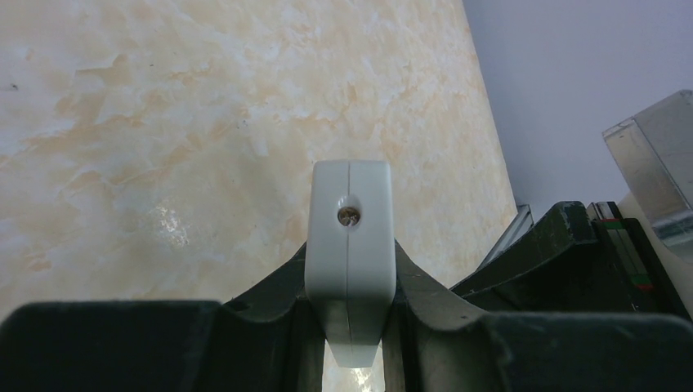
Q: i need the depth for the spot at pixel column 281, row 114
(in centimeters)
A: That's 28.5 cm.
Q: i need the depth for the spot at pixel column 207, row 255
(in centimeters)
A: That's 22.2 cm.
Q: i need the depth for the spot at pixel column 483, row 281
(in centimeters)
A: That's 18.2 cm.
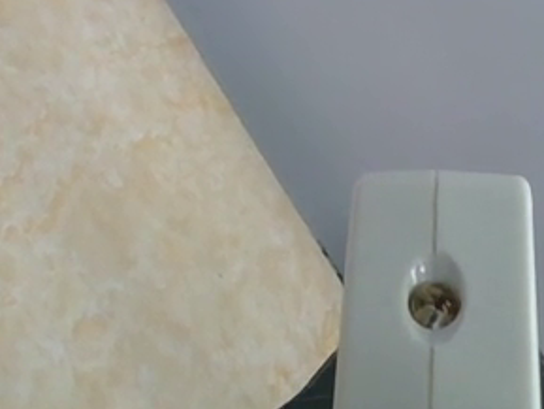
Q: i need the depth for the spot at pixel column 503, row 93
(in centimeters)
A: That's 76.5 cm.
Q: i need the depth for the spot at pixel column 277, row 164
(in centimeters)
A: That's 88.3 cm.
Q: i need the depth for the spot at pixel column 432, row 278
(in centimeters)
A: That's 8.2 cm.
